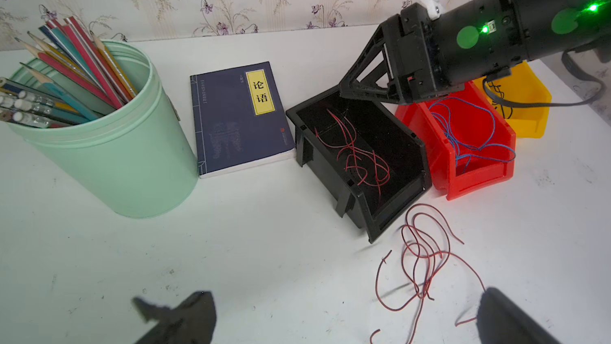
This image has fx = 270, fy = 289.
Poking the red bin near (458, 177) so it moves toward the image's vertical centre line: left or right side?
right

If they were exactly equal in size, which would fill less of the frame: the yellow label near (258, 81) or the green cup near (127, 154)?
the yellow label

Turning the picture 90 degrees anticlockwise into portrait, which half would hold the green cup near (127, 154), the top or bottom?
bottom

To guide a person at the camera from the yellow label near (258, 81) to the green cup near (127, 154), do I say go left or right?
left

